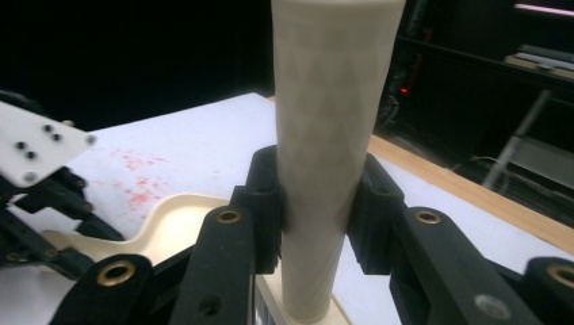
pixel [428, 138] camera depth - 181.3 centimeters
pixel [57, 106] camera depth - 81.9 centimeters
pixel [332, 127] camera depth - 6.6 centimeters
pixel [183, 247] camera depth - 28.5 centimeters
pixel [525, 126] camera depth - 131.4 centimeters
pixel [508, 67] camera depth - 92.5 centimeters
